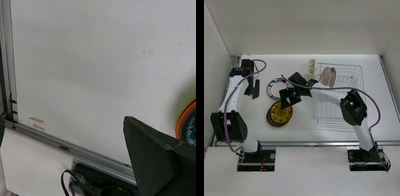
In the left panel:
Query: What's the lateral misalignment of the metal rail at (58,144) relative to the jaws in millimeters?
Result: 18 to the left
Query: How far forward of the tool tip is the metal rail at (58,144), along the tool axis in millimeters? Leave out the unit.
Result: 106
